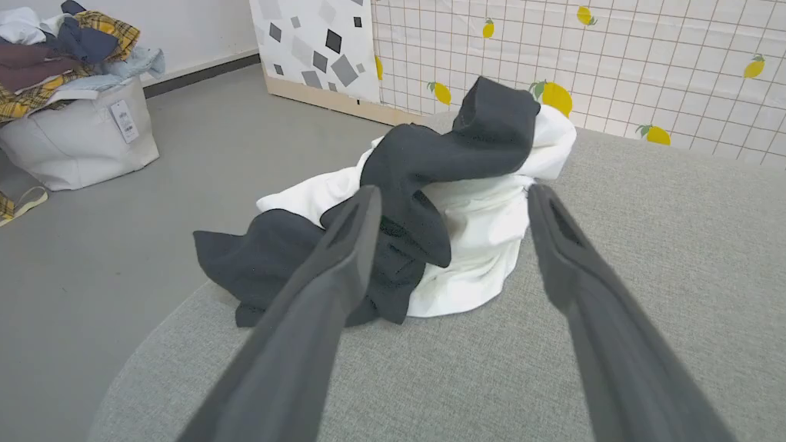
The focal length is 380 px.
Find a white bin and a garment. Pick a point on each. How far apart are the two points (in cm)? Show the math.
White bin: at (65, 144), depth ≈ 97.9 cm
Garment: at (417, 158), depth ≈ 20.9 cm
Difference across the image ≈ 98.5 cm
Depth difference = 97.9 − 20.9 = 77.0 cm
Straight-line distance = √(difference across the image² + depth difference²) = √(98.5² + 77.0²) = 125.0 cm
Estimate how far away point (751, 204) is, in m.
0.336
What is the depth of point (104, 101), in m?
1.000
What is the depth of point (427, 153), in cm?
21.2
